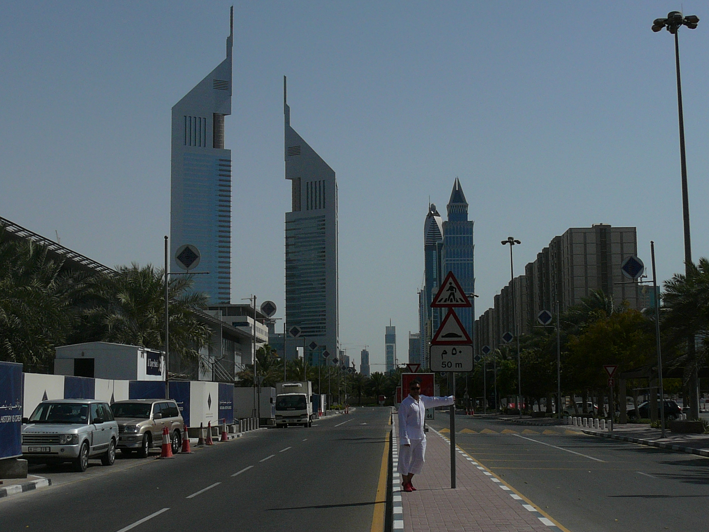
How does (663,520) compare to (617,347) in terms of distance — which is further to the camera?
(617,347)

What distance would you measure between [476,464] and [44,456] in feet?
34.1

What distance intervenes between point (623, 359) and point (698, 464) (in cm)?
2993

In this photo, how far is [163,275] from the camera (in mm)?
46375

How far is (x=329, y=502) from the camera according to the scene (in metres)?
13.5

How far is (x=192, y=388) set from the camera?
35.3 m

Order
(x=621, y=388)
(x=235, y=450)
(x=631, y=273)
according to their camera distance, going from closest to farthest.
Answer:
(x=235, y=450) < (x=631, y=273) < (x=621, y=388)

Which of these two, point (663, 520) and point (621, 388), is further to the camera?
point (621, 388)

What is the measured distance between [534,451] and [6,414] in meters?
16.5

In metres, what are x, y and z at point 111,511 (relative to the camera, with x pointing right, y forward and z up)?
(-3.84, 12.67, -3.88)

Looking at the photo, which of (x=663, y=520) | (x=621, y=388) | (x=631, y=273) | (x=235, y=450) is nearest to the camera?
(x=663, y=520)

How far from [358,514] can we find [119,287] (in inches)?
1347

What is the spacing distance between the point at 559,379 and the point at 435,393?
36.1 metres

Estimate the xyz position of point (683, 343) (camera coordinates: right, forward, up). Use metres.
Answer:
(14.44, 35.28, -3.42)

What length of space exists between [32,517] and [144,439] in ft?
40.9

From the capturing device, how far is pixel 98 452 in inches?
818

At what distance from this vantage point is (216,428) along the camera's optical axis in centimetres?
3781

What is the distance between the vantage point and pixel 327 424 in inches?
2264

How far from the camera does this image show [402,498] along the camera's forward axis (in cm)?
1248

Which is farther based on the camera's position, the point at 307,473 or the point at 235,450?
the point at 235,450

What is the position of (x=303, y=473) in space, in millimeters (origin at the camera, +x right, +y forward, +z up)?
(-1202, 19016, -4908)

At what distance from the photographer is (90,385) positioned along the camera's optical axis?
27531mm

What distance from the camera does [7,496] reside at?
14844 millimetres
